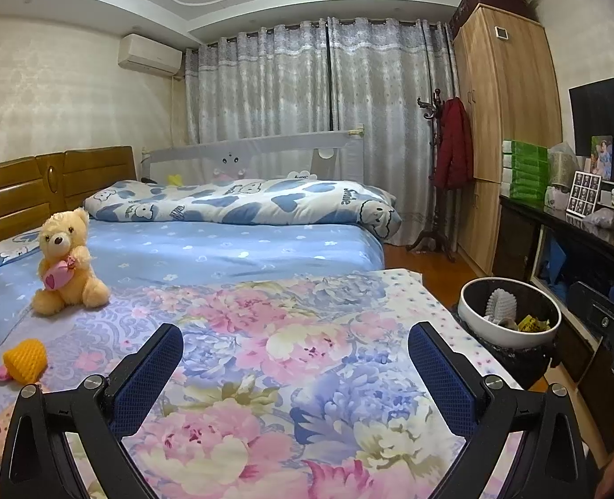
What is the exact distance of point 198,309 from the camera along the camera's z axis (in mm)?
451

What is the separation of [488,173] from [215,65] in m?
2.789

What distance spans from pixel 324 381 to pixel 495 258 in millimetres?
1682

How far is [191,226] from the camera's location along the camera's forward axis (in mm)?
1240

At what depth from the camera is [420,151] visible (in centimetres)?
220.9

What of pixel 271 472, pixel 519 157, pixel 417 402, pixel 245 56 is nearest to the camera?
pixel 271 472

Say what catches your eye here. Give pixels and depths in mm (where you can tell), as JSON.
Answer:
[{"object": "bin", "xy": [509, 318]}, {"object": "bed", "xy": [227, 252], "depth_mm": 873}, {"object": "teddy bear", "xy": [67, 262], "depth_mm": 382}]

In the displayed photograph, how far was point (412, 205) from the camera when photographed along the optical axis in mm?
2391

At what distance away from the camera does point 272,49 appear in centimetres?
218.3

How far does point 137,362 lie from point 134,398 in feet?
0.043

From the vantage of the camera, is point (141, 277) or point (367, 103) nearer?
point (141, 277)

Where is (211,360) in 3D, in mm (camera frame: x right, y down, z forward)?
(-126, 149, 327)

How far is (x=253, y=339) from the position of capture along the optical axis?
37.7 centimetres

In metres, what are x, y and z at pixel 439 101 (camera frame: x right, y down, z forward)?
(1.128, -1.227, 1.861)

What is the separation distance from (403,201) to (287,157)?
1.204 metres

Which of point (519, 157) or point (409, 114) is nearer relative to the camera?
point (519, 157)

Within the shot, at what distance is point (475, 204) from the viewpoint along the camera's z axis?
6.033 ft

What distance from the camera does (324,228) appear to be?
1.070 m
